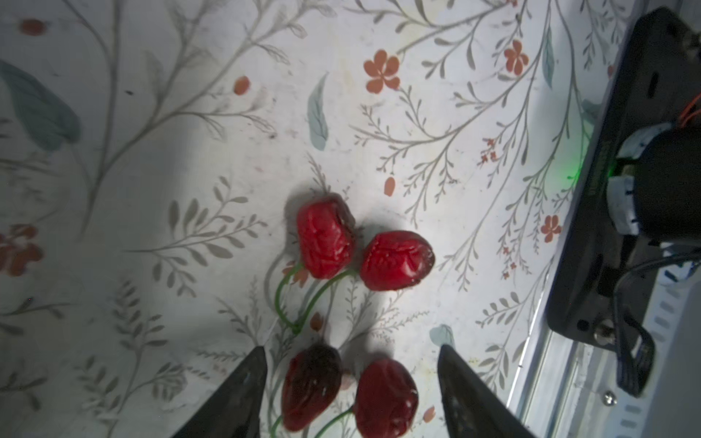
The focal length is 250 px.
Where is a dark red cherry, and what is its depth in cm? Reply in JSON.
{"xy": [311, 387], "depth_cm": 9.7}
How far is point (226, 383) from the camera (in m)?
0.07
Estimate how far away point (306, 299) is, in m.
0.12
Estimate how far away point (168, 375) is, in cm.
10.7
